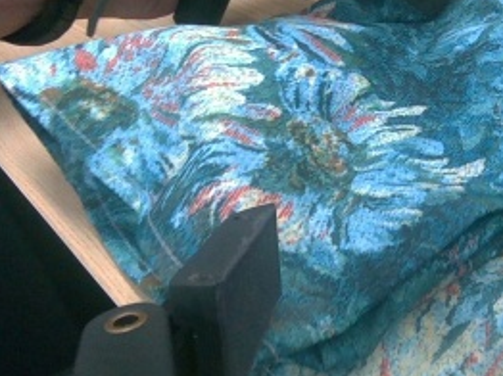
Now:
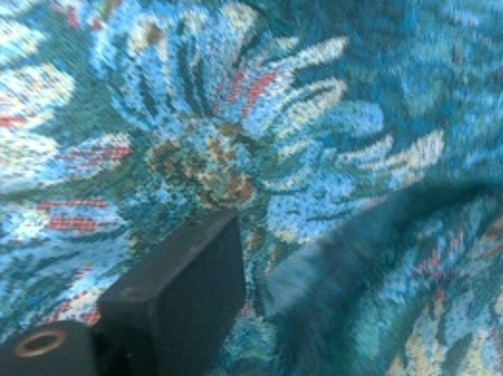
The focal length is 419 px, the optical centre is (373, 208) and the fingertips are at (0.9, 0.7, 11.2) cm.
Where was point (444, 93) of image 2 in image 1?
[486, 133]
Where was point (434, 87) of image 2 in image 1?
[481, 130]
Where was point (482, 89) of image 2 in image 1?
out of view
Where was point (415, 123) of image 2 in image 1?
[466, 154]
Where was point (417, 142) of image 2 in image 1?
[466, 165]
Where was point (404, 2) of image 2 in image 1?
[467, 84]
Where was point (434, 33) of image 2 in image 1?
[484, 98]
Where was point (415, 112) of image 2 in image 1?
[467, 147]
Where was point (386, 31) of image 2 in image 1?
[454, 101]
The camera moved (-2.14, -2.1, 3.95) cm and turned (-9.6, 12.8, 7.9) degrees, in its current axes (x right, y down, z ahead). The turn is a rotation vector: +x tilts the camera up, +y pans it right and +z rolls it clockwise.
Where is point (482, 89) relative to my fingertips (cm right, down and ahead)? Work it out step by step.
Same point in image 1: out of view, so can't triangulate
Depth ≈ 11.9 cm
Right of the camera = (x - centre x) * depth / focal length = (482 - 373) * 11.9 / 419 = 3.1 cm
Down from the camera = (y - centre y) * depth / focal length = (89 - 208) * 11.9 / 419 = -3.4 cm
From the fingertips = (right, down, depth) - fingertips = (3.1, -3.4, 11.9) - (0.9, 0.7, 11.2) = (2.2, -4.1, 0.7) cm
Between the fingers? no
